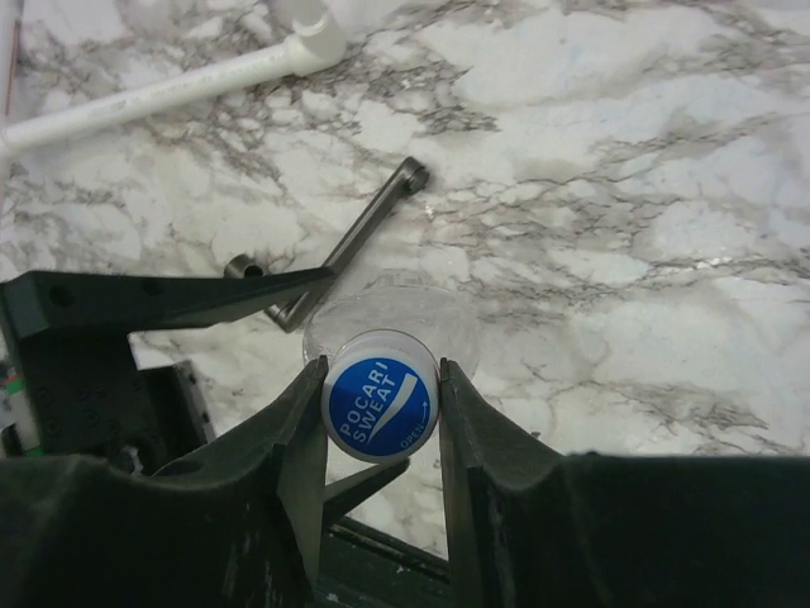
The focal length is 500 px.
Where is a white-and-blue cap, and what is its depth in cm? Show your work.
Position in the image: (380, 408)
Opposite edges: (380, 329), (380, 462)
Size in pixels = 462 - 329 = 133 px
Real size: about 3.5 cm
Depth = focal length * real size / size in pixels = 500 * 3.5 / 133 = 13.2 cm
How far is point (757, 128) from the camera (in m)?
0.357
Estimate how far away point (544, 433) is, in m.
0.418
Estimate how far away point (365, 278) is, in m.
0.455
